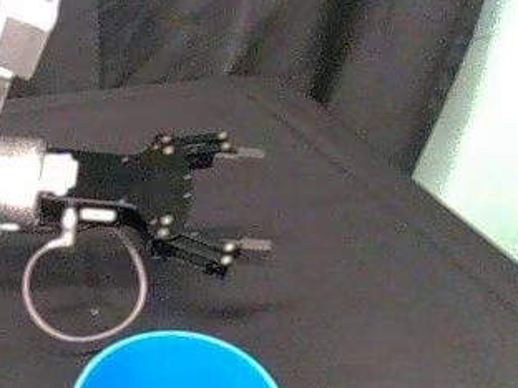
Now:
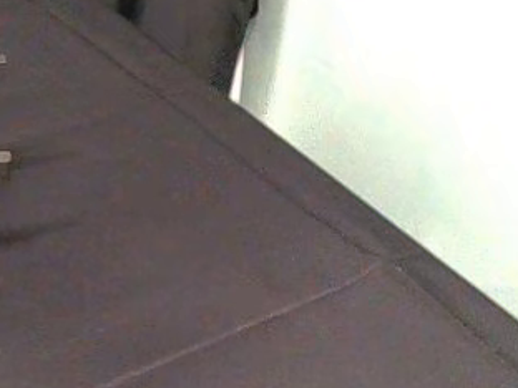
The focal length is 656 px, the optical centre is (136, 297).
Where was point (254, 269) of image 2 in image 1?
[475, 372]
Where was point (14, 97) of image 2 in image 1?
[226, 175]
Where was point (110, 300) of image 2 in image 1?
[335, 385]
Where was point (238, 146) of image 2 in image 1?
[447, 245]
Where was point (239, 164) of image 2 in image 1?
[451, 264]
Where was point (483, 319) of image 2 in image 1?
out of view
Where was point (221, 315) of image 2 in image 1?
out of view
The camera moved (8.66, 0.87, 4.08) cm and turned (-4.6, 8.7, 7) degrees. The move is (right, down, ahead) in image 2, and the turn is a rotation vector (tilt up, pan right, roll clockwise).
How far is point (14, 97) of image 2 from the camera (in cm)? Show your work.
Match in image 1: (226, 175)
Lens distortion: small
Corrected for the turn = (226, 175) rotated by (4.6, -8.7, -7) degrees = (108, 117)
Disparity in x = 108 - 14 = 94 px
Pixels from centre = 108 - 136 = -28 px
Depth = (focal length × move right - pixels from centre × move ahead) / disparity = (656 × 8.66 - (-28) × 4.08) / 94 = (5680.96 - (-114.24)) / 94 = 5795.2 / 94 = 61.7 cm
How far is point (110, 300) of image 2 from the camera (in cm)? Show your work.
Match in image 1: (335, 385)
Lens distortion: small
Corrected for the turn = (335, 385) rotated by (4.6, -8.7, -7) degrees = (235, 312)
Disparity in x = 235 - 110 = 125 px
Pixels from centre = 235 - 136 = 99 px
Depth = (focal length × move right - pixels from centre × move ahead) / disparity = (656 × 8.66 - 99 × 4.08) / 125 = (5680.96 - 403.92) / 125 = 5277.04 / 125 = 42.2 cm
